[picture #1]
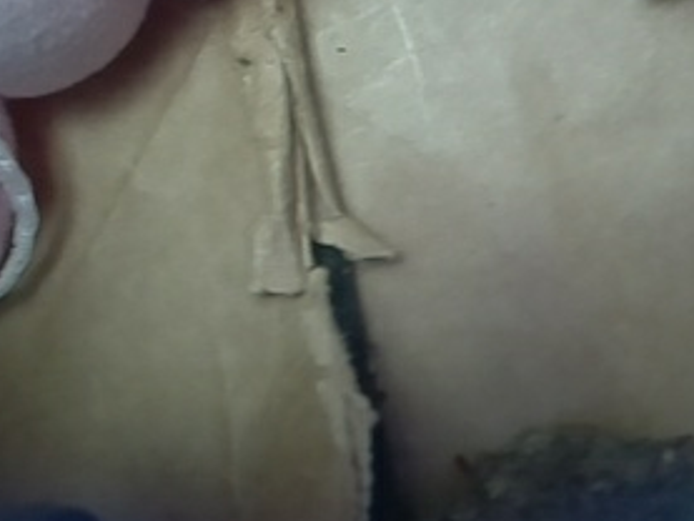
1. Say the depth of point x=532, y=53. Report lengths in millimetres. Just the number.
112
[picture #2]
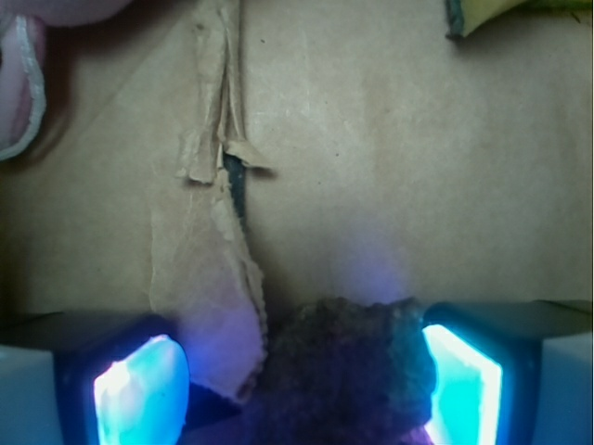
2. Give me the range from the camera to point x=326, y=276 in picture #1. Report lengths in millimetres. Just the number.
116
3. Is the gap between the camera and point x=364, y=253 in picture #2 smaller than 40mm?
no
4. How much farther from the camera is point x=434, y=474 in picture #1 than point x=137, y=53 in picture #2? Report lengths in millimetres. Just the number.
56
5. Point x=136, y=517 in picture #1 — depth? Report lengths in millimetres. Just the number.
125
